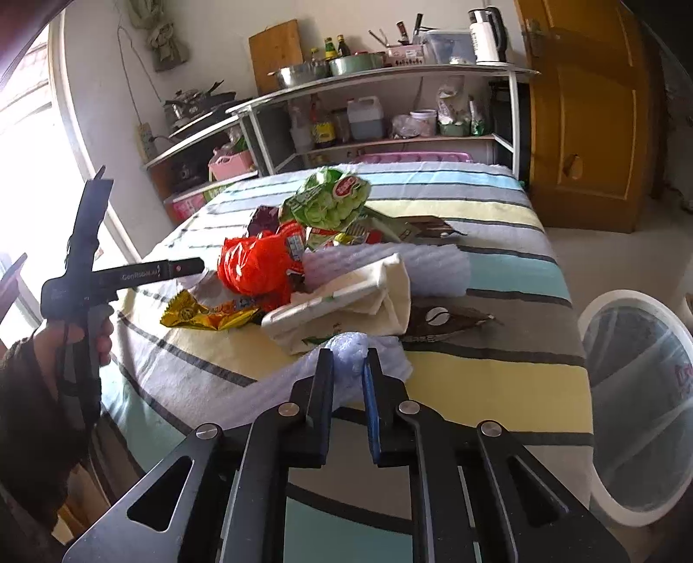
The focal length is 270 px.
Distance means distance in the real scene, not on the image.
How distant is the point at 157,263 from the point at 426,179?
0.344 meters

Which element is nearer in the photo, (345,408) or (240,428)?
(240,428)

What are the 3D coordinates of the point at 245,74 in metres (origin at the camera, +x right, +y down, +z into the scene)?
(-0.544, -1.200, 1.034)

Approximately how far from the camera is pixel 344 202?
0.163 metres

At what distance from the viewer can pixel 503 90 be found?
818 millimetres

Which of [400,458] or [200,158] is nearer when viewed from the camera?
[400,458]

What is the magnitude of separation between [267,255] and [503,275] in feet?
0.563

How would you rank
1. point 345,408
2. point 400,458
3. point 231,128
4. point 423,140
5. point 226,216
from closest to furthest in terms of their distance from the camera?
1. point 400,458
2. point 345,408
3. point 226,216
4. point 231,128
5. point 423,140

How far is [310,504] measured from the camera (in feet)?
0.327

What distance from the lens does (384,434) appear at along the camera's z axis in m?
0.069

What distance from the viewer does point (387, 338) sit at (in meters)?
0.134

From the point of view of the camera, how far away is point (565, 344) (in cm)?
12.6

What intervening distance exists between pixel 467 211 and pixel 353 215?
0.527 feet

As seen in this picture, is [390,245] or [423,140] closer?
[390,245]

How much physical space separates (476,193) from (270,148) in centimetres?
100.6

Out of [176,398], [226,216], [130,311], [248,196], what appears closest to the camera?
[176,398]

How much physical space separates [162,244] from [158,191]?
112.6 cm

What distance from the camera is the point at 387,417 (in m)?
0.074

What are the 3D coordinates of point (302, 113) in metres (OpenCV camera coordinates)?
(-0.202, -0.852, 1.062)

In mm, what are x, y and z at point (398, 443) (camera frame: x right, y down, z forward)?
(15, 43, 66)

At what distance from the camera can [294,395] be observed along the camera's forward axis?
0.087m

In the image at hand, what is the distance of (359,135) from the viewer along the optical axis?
1115 millimetres

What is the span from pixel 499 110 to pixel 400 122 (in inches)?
19.12
